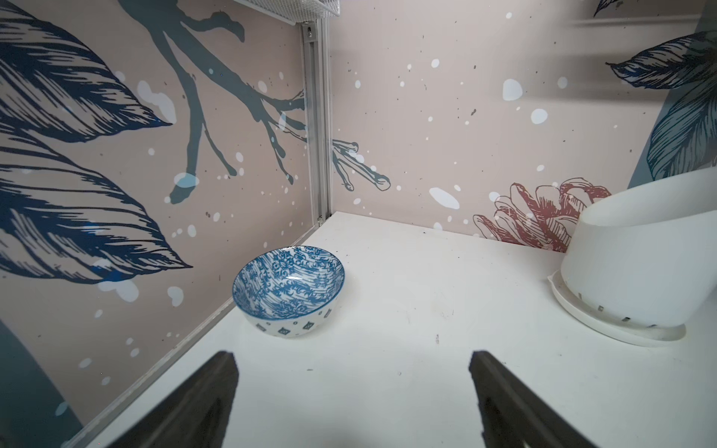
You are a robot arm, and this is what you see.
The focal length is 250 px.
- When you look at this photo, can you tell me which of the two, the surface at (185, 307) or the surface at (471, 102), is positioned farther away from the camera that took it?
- The surface at (471, 102)
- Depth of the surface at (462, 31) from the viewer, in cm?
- 41.5 centimetres
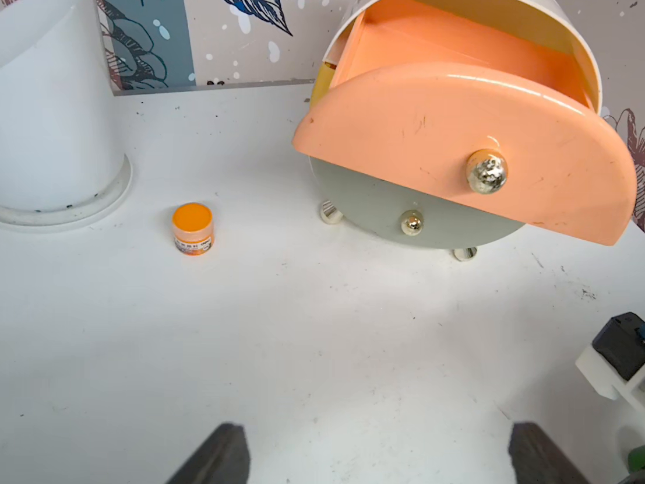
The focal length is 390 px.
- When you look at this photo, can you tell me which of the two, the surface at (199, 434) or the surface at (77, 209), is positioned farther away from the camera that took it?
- The surface at (77, 209)
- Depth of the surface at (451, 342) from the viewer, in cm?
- 37.1 centimetres
